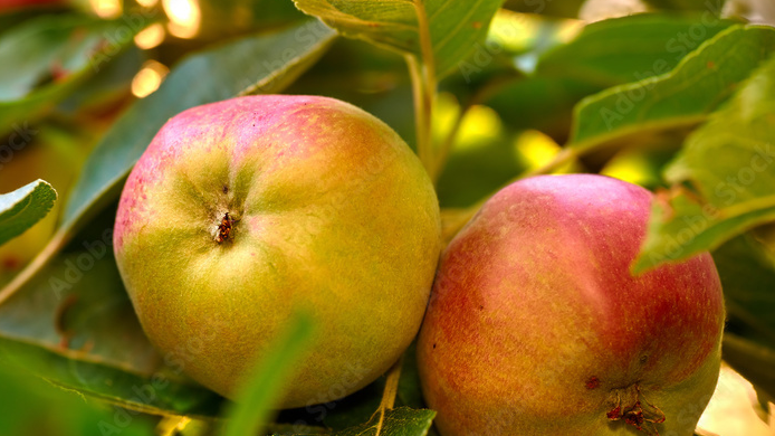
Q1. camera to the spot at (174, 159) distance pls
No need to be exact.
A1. Approximately 12 inches

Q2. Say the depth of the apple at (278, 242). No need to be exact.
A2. Approximately 11 inches

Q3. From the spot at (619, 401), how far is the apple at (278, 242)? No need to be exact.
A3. Approximately 3 inches

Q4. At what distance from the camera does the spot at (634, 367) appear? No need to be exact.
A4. Approximately 11 inches

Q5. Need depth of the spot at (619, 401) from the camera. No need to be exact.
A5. Approximately 12 inches

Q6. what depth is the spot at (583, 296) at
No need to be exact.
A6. Approximately 11 inches

